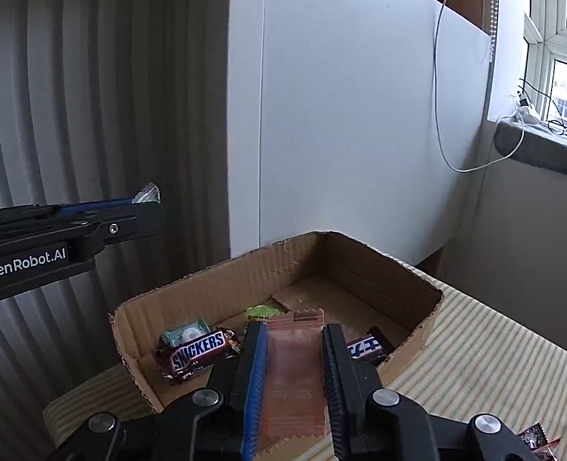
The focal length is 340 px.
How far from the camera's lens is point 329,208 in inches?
16.35

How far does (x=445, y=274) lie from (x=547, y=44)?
1.079 metres

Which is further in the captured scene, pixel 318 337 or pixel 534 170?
pixel 534 170

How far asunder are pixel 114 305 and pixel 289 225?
25.8 cm

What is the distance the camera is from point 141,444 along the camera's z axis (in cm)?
6.1

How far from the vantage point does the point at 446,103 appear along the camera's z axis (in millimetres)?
516

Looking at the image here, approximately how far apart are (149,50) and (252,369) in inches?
14.01

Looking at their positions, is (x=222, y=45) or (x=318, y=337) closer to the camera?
(x=318, y=337)

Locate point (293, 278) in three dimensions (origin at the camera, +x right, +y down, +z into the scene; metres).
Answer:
(0.011, 0.053, 0.380)

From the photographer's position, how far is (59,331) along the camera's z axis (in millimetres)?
364

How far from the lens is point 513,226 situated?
2.137 feet

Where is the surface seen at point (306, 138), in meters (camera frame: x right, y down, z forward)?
(0.024, -0.096, 0.344)

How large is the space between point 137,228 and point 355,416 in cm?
13.0

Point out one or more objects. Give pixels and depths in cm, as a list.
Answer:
- dark blue bar (368, 345): 27.3 cm
- dark small wrapper (537, 440): 18.1 cm
- flat brown-pink sachet (293, 373): 10.5 cm
- striped cloth (481, 367): 27.4 cm
- white cabinet (343, 91): 35.1 cm
- pale green sweet (261, 309): 32.5 cm

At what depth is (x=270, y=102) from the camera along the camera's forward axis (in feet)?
0.968

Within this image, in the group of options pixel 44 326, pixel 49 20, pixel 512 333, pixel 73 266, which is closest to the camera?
pixel 73 266

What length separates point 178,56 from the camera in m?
0.311

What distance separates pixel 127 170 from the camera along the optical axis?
357mm
